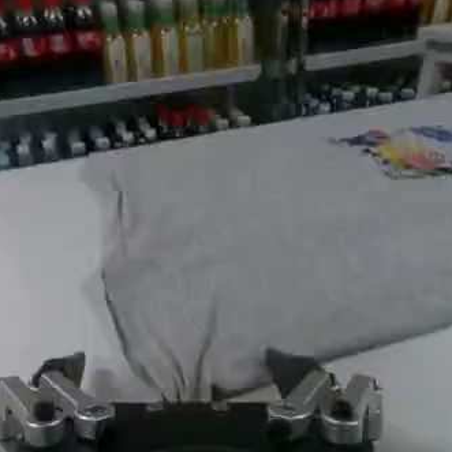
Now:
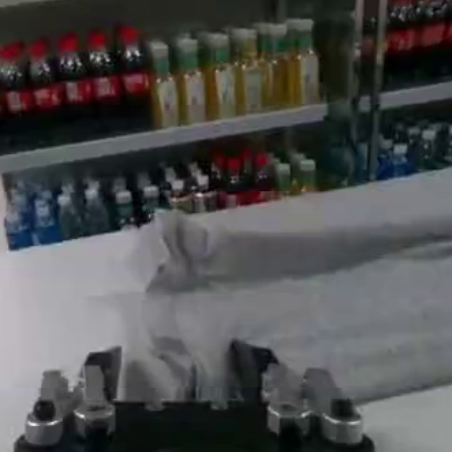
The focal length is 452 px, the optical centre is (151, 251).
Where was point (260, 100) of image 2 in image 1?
[201, 59]
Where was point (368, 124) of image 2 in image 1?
[294, 84]
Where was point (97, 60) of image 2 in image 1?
[51, 17]
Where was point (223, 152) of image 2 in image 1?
[168, 108]
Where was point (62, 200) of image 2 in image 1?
[20, 150]
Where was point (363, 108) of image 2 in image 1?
[291, 69]
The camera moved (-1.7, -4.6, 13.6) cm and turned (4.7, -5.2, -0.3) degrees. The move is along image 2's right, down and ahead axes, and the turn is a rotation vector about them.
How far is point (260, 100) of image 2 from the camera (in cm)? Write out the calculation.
In image 1: (201, 59)
Lens distortion: small
With the camera's turn undone = (201, 59) rotated by (-4.7, 5.2, 0.3) degrees = (242, 99)
Disparity in x = 242 - 260 = -18 px
Pixels from centre = 242 - 151 = 91 px
Depth = (focal length · move right - pixels from centre · move ahead) / disparity = (452 · (-1.7) - 91 · 13.6) / (-18) = (-768.4 - 1237.6) / (-18) = -2006 / (-18) = 111.4 cm
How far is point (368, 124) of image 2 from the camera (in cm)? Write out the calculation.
In image 1: (294, 84)
Lens distortion: small
With the camera's turn undone = (294, 84) rotated by (-4.7, 5.2, 0.3) degrees = (337, 121)
Disparity in x = 337 - 368 = -31 px
Pixels from centre = 337 - 151 = 186 px
Depth = (focal length · move right - pixels from centre · move ahead) / disparity = (452 · (-1.7) - 186 · 13.6) / (-31) = (-768.4 - 2529.6) / (-31) = -3298 / (-31) = 106.4 cm
